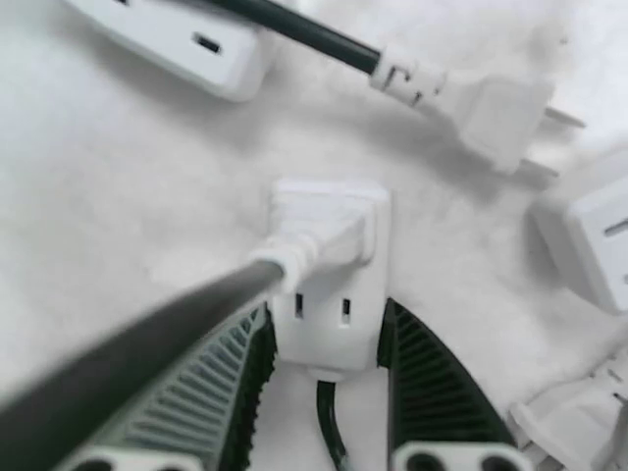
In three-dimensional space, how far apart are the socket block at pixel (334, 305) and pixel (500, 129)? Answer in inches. 2.2 in
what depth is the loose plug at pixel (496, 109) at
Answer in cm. 9.8 cm
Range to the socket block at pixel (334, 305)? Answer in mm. 107 mm
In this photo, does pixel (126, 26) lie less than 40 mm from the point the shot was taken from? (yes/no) No
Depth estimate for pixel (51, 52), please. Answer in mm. 119 mm
